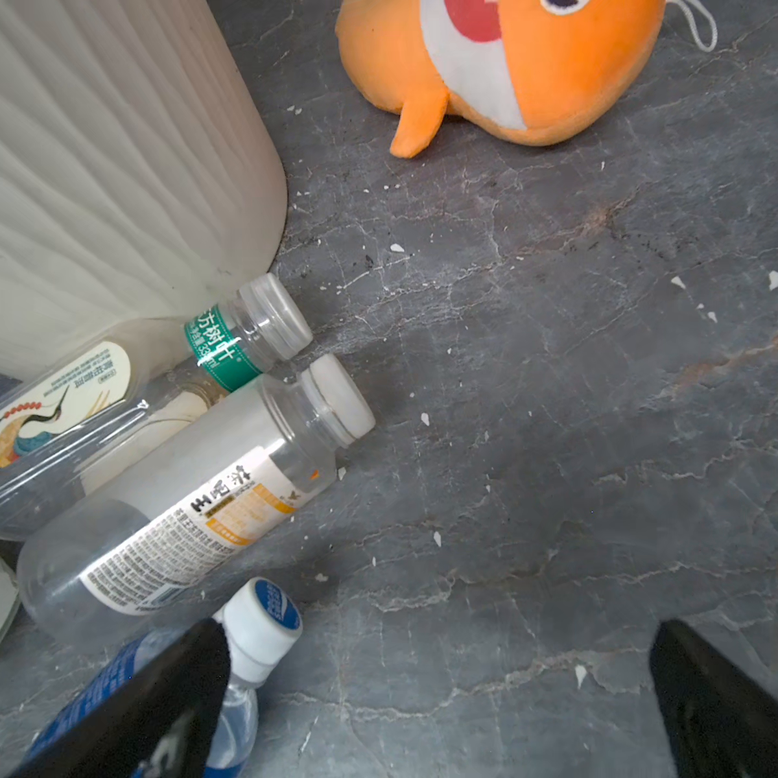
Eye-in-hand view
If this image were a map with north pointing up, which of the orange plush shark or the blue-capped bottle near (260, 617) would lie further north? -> The orange plush shark.
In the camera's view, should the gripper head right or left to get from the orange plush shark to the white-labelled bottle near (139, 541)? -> Left.
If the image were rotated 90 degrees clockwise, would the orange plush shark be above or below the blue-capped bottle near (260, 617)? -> Below.
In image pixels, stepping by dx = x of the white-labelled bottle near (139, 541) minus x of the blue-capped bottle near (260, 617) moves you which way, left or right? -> Left.
